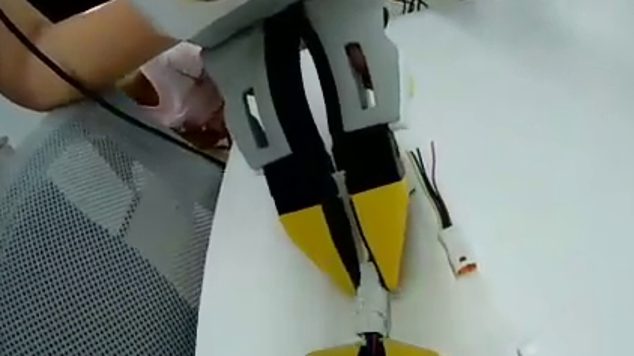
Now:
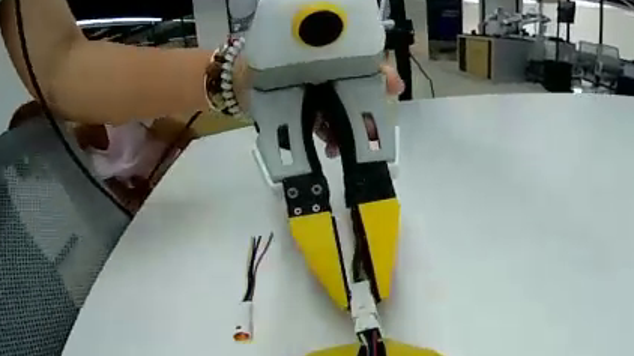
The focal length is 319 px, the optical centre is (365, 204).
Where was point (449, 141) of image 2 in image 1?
[553, 34]
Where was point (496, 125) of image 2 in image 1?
[584, 17]
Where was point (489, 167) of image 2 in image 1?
[605, 59]
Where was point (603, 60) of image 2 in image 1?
out of view
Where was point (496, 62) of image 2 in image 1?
out of view
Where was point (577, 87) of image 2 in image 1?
out of view
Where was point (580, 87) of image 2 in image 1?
out of view
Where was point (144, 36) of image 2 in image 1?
hidden
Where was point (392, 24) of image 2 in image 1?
out of view
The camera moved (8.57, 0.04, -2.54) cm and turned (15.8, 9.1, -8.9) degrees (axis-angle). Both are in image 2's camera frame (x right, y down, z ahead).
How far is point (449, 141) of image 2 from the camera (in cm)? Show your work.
Same point in image 1: (553, 34)
Lens distortion: too large to triangulate
Depth ≈ 38.9 cm
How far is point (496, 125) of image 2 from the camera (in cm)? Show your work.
Same point in image 1: (584, 17)
Lens distortion: too large to triangulate
Depth ≈ 43.6 cm
